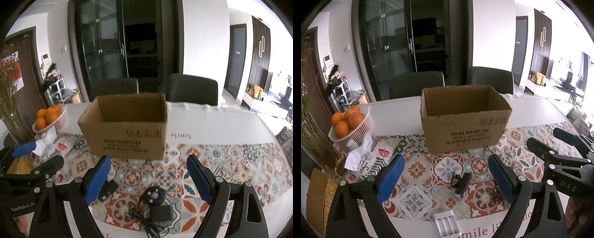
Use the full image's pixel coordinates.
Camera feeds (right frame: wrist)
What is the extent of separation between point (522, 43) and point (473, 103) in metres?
3.547

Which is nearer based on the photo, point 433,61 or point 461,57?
point 461,57

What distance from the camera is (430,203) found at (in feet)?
0.768

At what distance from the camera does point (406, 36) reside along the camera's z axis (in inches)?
40.44

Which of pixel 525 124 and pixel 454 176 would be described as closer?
pixel 454 176

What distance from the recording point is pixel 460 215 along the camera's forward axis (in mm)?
208

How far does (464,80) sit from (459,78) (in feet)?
0.265

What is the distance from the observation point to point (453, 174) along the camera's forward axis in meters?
0.290

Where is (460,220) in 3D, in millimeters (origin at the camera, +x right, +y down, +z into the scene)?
(36, 232, 198)

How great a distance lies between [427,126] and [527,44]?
10.405 feet

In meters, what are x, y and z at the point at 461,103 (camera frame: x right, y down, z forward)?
(0.057, -0.075, 0.402)

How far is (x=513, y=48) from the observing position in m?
1.055

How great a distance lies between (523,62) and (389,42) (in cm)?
304.5

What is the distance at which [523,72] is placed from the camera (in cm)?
222.9

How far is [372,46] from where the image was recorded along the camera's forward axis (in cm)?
102.4

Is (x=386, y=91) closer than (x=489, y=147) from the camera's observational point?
No

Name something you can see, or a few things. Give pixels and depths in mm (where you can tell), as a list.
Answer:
- white battery charger [447, 225]
- open cardboard box [466, 124]: 273 mm

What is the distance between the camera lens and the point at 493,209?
8.22 inches
